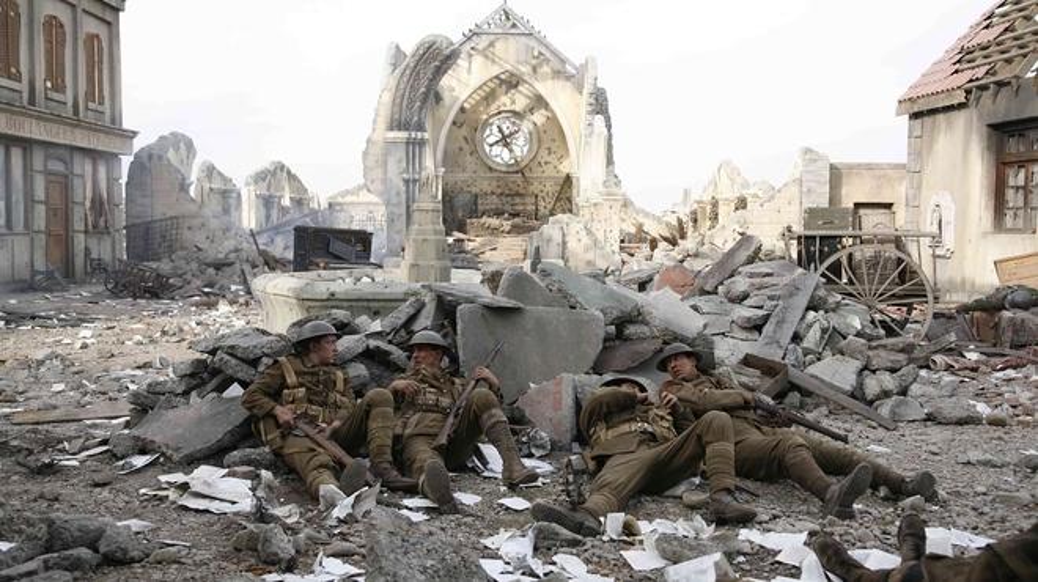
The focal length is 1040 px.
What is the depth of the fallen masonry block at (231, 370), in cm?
767.6
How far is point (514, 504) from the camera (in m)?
6.070
